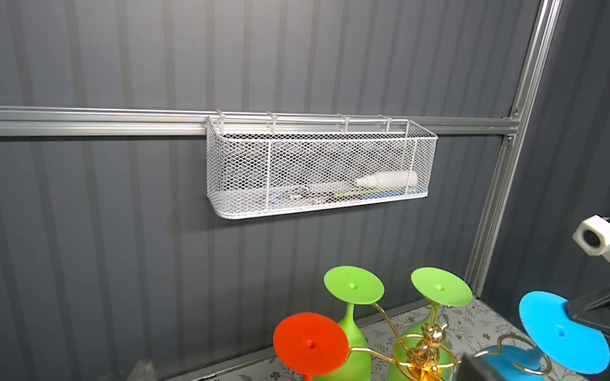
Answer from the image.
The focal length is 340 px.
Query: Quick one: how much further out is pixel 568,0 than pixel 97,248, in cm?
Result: 21.6 cm.
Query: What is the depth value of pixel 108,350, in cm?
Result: 59.2 cm.
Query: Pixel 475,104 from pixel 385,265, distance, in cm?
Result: 42.1 cm.
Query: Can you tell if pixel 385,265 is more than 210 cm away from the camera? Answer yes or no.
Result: No.
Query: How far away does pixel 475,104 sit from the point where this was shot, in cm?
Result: 78.9 cm.
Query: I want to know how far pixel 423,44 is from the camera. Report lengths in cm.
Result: 66.2 cm.
